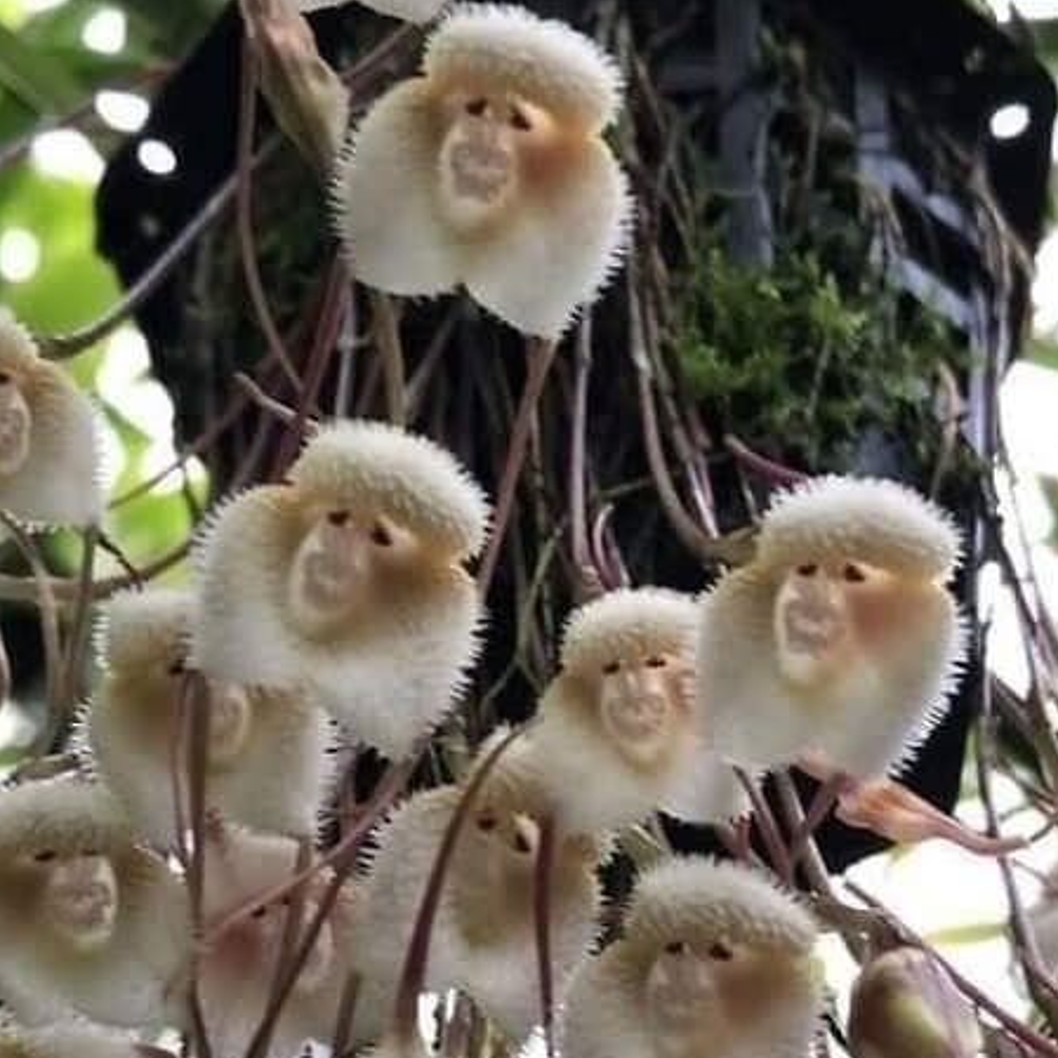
| the flower bud at (910, 1030) distance from the monkey orchid flower at (347, 583) (centimeters) | 12 |
| breadth of the monkey orchid flower at (347, 583) (centimeters) | 5 |
